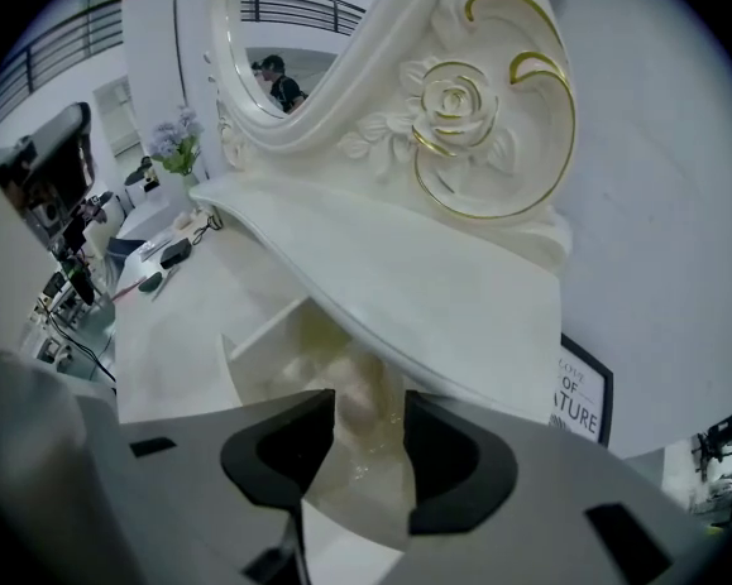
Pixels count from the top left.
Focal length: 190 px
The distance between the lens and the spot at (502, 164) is 4.1in.
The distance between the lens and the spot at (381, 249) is 5.7in.
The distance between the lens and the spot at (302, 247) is 5.9in.
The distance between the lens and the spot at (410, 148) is 5.5in.
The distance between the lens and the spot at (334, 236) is 6.2in.
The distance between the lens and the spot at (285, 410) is 2.5in.
